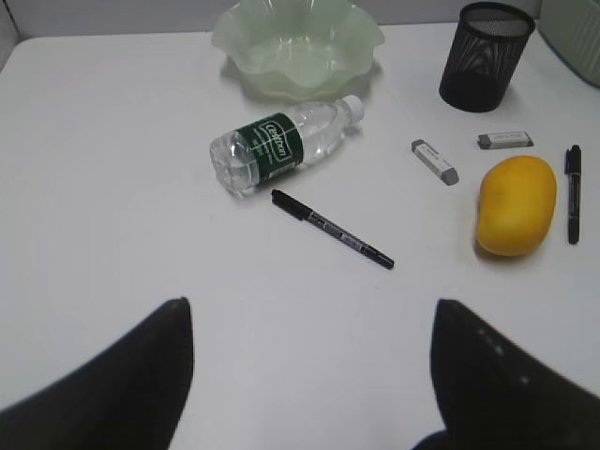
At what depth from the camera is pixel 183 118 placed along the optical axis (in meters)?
0.55

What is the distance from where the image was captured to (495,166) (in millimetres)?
456

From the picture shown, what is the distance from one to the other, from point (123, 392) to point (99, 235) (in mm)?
384

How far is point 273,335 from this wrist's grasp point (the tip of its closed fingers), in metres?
0.26

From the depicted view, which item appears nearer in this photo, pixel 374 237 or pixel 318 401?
pixel 318 401

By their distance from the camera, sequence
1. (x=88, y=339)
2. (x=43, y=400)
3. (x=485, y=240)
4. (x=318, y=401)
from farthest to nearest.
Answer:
(x=485, y=240) > (x=88, y=339) > (x=318, y=401) > (x=43, y=400)

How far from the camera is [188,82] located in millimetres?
596

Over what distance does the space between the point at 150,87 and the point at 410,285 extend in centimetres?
40.4

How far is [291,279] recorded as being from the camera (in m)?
0.41

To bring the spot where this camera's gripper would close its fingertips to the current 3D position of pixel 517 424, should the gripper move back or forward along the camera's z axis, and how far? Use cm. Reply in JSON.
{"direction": "back", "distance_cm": 4.5}

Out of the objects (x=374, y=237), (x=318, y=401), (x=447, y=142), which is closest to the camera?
(x=318, y=401)

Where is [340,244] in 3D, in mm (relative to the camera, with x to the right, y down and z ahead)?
(38, 34, 432)

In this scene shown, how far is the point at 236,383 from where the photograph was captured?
1.131ft

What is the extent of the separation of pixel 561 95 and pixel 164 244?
0.52 m

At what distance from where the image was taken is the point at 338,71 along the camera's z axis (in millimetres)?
544

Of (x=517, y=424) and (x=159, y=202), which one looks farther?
(x=159, y=202)

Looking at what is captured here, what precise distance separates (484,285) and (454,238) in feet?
0.17

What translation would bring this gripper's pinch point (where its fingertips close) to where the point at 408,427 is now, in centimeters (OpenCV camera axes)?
(7.4, 12.3, 20.7)

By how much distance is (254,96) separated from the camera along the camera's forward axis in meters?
0.58

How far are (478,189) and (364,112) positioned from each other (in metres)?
0.15

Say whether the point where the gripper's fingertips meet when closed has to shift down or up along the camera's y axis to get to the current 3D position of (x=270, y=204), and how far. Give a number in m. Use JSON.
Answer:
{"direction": "up", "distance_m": 0.035}

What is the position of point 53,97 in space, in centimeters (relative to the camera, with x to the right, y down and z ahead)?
(-30.1, -13.5, 56.8)

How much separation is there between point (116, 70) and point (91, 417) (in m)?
0.61

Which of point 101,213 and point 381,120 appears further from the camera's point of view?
point 381,120

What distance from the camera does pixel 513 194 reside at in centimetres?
40.7

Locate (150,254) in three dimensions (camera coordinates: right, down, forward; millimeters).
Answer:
(-136, 42, 419)

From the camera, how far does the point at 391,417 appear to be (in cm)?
33.2
